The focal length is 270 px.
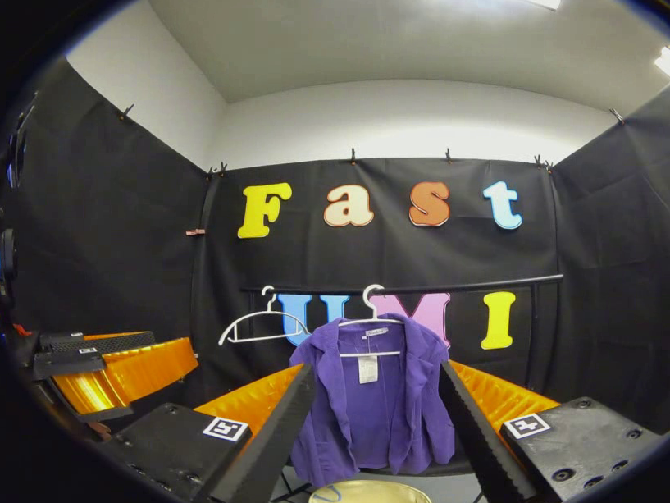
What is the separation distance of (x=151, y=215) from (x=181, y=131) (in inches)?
45.26

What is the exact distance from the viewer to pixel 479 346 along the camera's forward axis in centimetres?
91.6

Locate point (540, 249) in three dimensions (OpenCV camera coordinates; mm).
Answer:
(989, -1, 991)

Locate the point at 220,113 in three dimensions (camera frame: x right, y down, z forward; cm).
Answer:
(-115.2, -144.2, 200.3)

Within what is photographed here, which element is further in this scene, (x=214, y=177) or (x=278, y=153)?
(x=278, y=153)

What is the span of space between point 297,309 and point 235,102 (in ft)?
7.578

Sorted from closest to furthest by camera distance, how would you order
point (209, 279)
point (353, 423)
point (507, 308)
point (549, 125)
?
point (353, 423), point (507, 308), point (209, 279), point (549, 125)

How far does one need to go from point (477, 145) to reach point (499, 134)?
0.904 ft

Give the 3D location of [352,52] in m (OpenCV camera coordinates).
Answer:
(0.051, -1.787, 1.512)

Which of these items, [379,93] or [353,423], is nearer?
[353,423]

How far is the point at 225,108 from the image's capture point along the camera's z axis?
81.09 inches

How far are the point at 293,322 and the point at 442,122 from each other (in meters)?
1.784

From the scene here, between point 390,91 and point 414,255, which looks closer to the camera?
point 414,255

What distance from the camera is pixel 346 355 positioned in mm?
572

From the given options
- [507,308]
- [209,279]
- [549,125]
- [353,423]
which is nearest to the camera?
[353,423]

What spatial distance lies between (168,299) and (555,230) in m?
1.929

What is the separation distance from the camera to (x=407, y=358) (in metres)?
0.544

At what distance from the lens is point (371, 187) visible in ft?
3.938

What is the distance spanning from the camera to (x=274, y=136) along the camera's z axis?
1.797m

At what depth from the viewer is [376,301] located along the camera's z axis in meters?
1.034

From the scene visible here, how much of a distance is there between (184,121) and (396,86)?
1.786 meters

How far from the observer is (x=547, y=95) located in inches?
61.55

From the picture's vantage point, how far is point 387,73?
1.754 m
